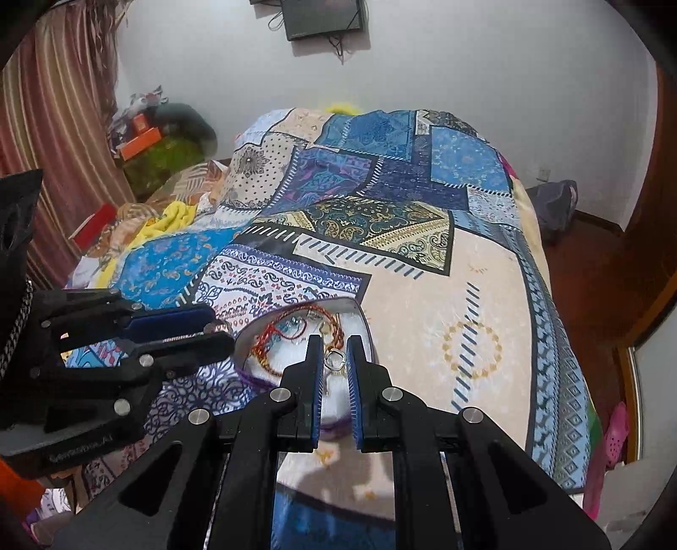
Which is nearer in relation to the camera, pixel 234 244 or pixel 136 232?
pixel 234 244

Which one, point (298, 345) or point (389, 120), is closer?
point (298, 345)

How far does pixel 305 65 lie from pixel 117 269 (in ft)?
4.47

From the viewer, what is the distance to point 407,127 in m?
0.59

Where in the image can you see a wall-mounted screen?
[323,16]

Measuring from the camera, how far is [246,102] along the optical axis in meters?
1.29

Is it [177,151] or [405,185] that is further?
[177,151]

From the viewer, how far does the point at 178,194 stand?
0.95 meters

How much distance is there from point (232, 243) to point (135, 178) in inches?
68.13

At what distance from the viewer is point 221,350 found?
11.8 cm

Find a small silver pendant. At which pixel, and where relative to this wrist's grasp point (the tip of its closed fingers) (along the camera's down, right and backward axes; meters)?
(334, 361), offset (0.019, 0.002, -0.042)

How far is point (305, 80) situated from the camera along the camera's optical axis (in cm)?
112.6

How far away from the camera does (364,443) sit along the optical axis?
2.58 inches

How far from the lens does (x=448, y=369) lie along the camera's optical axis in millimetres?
178

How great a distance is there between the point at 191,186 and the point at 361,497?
3.879 feet

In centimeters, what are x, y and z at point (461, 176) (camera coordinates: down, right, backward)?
(-23.2, 29.6, -50.2)

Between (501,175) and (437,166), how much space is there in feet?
0.53

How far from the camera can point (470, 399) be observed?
0.520ft

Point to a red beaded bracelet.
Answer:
(263, 338)

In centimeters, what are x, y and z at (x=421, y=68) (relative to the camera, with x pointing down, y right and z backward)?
(-105.1, 45.8, -92.0)
